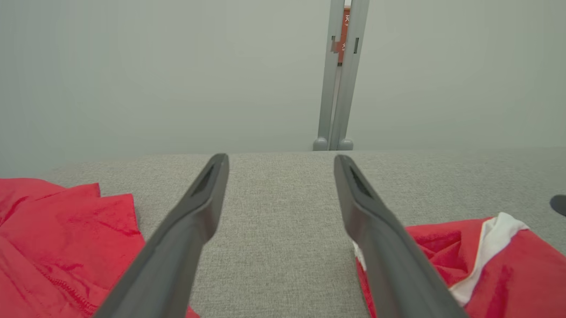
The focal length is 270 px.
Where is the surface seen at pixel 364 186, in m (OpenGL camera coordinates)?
(0.027, -0.009, -0.088)

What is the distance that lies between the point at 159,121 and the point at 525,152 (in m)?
0.74

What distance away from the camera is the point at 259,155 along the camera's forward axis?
39.6 cm

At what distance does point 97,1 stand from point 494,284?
29.00 inches

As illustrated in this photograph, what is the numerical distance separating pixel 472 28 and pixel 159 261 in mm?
770

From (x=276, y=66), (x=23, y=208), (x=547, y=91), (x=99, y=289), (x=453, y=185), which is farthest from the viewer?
(x=547, y=91)

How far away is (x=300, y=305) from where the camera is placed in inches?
7.68

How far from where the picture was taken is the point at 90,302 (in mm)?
167

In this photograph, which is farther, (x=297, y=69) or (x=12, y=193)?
(x=297, y=69)

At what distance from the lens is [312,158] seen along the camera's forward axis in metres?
0.39

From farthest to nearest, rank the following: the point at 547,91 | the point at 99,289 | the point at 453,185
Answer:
the point at 547,91 → the point at 453,185 → the point at 99,289

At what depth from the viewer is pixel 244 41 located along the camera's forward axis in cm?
56.8

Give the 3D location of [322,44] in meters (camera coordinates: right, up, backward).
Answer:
(0.090, 0.260, -0.588)

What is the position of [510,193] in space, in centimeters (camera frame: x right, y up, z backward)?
(27.3, -4.2, -31.8)

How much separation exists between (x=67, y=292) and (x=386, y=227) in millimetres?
207

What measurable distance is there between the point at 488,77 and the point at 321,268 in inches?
27.97

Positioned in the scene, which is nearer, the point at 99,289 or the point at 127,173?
the point at 99,289

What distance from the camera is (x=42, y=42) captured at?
20.62 inches

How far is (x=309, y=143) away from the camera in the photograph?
28.22 inches

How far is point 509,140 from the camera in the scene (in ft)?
2.48

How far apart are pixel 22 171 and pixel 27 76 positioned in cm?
28.9

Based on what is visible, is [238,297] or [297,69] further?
[297,69]

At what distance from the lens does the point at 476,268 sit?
17.7 cm
